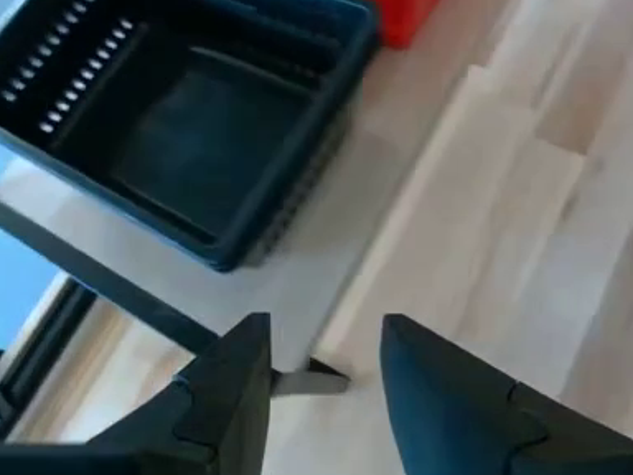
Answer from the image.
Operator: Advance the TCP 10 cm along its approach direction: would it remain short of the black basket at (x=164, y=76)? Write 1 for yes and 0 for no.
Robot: 1
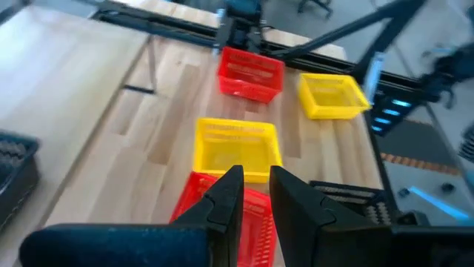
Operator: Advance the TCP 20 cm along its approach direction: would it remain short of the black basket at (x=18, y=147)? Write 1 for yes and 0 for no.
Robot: 0
